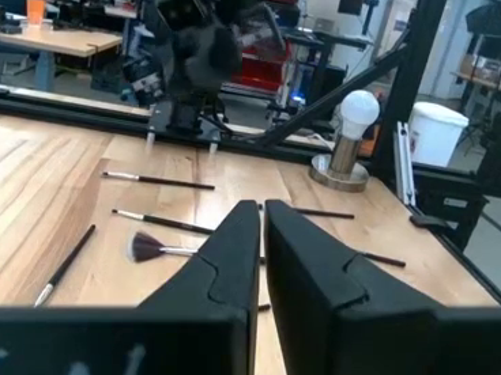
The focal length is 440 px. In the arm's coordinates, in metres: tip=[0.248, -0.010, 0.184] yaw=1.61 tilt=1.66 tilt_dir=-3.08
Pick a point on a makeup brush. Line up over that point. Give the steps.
Makeup brush: at (146, 249)
Spot straight below the gripper: below the picture
Offset right in the picture ≈ -0.054 m
Offset up in the picture ≈ 0.300 m
Picture right, in the arm's axes = (cos(yaw), sin(yaw)) = (cos(1.61), sin(1.61)) = (-0.039, 0.999)
Picture up, in the arm's axes = (-sin(yaw), cos(yaw)) = (-0.999, -0.039)
Move = offset right * picture right + offset up * picture up = -0.054 * (-0.039, 0.999) + 0.300 * (-0.999, -0.039) = (-0.298, -0.066) m
Target = tip + move = (0.248, -0.010) + (-0.298, -0.066) = (-0.050, -0.076) m
Distance to move = sqrt((-0.298)^2 + (-0.066)^2) = 0.305 m
Lined up before moving (within 0.02 m)? 0.305 >= 0.02, so no
